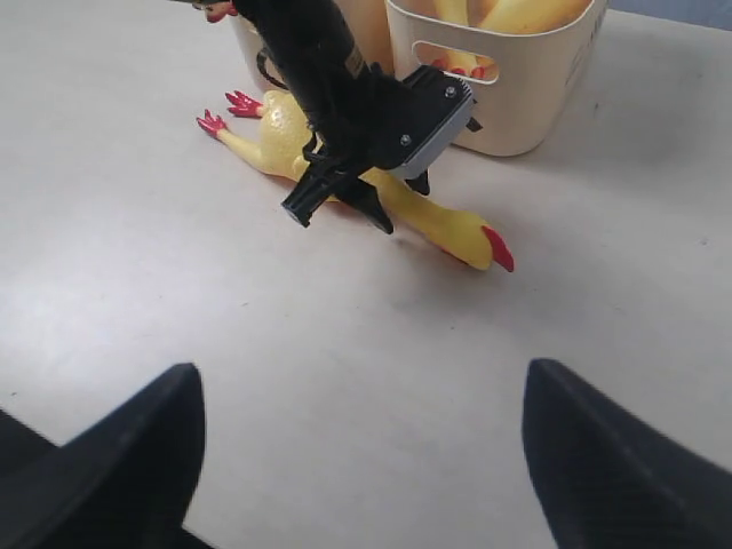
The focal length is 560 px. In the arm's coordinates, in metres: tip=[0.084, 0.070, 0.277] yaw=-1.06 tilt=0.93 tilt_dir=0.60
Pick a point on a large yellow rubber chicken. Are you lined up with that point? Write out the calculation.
Large yellow rubber chicken: pixel (463, 235)
Spot straight below the gripper: (404, 547)
Offset right in the picture ~ 0.054 m
Offset up in the picture ~ 0.213 m
Picture right, in the arm's axes = (cos(yaw), sin(yaw)) = (cos(-1.06), sin(-1.06)) = (0.489, -0.872)
Picture up, in the arm's axes = (-sin(yaw), cos(yaw)) = (0.872, 0.489)
Move = offset right * picture right + offset up * picture up = 0.054 * (0.489, -0.872) + 0.213 * (0.872, 0.489) = (0.212, 0.057) m
New position = tip + move = (0.084, 0.070) + (0.212, 0.057) = (0.296, 0.127) m
Length of the move = sqrt(0.212**2 + 0.057**2) = 0.220 m
Lined up (within 0.02 m)? 0.220 >= 0.02, so no
